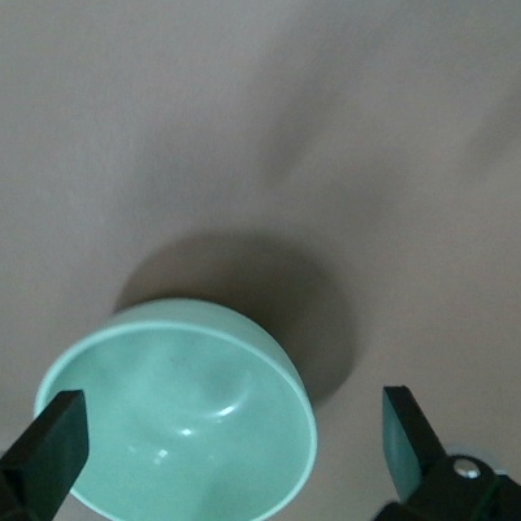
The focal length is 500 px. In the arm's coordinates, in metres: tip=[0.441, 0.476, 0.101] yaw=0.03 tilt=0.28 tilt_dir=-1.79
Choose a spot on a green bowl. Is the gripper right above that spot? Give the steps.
Green bowl: at (203, 426)
Going straight down, the gripper lands at: (261, 250)
Offset right in the image ≈ -0.032 m
Offset up in the image ≈ -0.099 m
Image right, in the arm's axes = (cos(yaw), sin(yaw)) = (cos(0.03), sin(0.03)) = (1.000, 0.030)
Image up, in the arm's axes = (-sin(yaw), cos(yaw)) = (-0.030, 1.000)
Move = offset right × image right + offset up × image up = -0.032 × (1.000, 0.030) + (-0.099) × (-0.030, 1.000) = (-0.029, -0.100) m
Target = tip + move = (0.441, 0.476) + (-0.029, -0.100) = (0.412, 0.376) m
Distance to move = √((-0.029)² + (-0.100)²) = 0.104 m
Lined up (within 0.02 m)? 0.104 ≥ 0.02, so no
